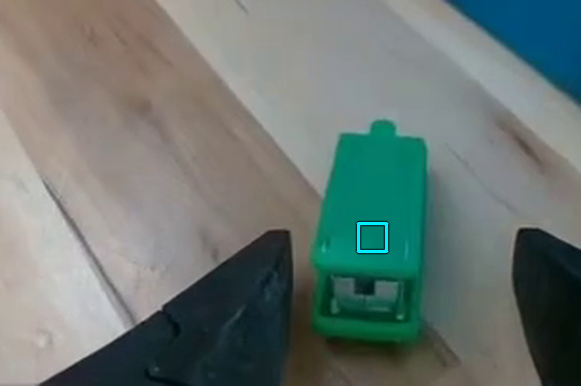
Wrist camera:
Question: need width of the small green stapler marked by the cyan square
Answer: 0.7 in.

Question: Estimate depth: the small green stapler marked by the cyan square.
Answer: 4.0 in.

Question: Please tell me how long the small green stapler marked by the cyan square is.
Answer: 1.6 in.

